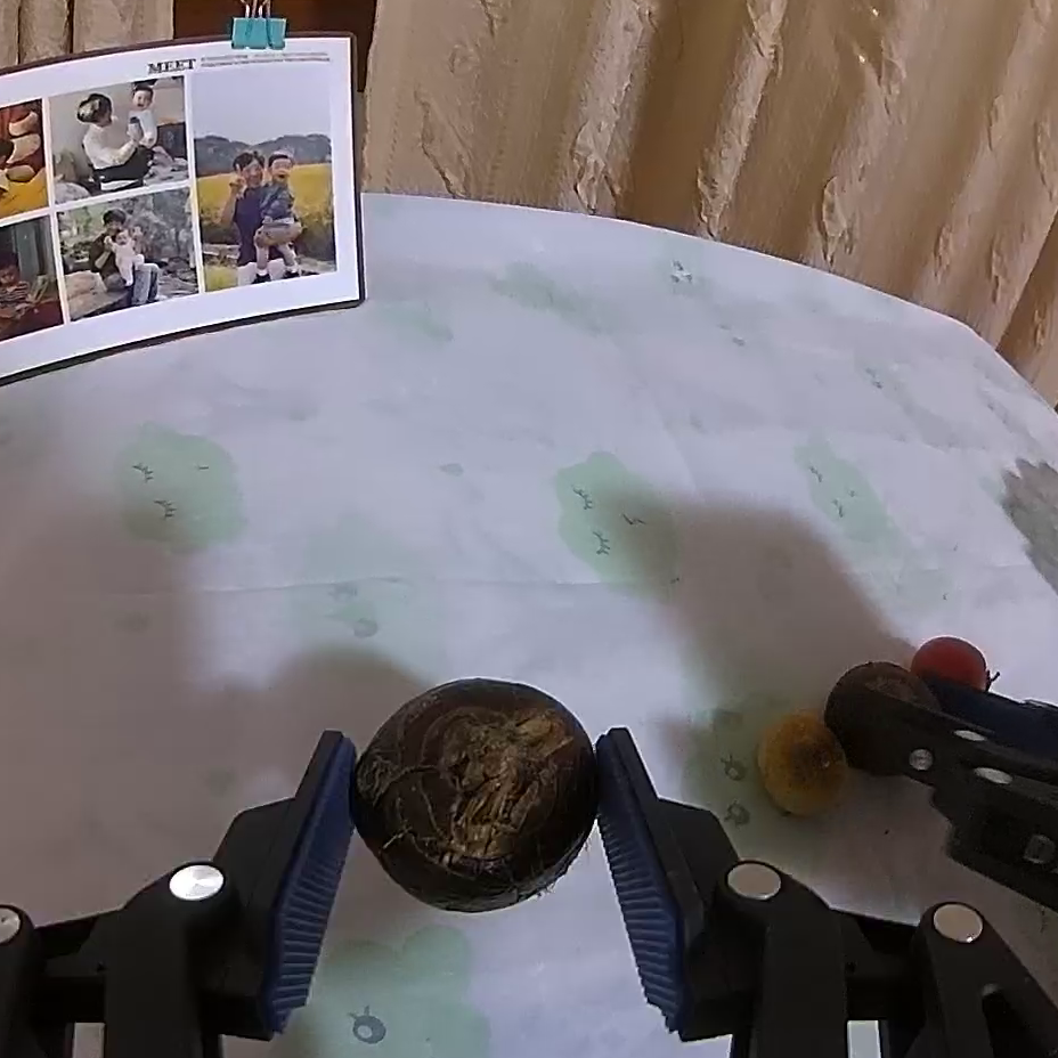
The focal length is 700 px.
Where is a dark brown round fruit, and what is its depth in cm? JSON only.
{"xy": [472, 792], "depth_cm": 10.2}
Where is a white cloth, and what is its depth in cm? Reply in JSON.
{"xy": [369, 456], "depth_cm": 25.3}
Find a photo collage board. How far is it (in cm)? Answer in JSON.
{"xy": [62, 228], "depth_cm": 24.0}
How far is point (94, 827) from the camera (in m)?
0.144
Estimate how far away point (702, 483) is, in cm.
27.3
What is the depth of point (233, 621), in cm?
19.3
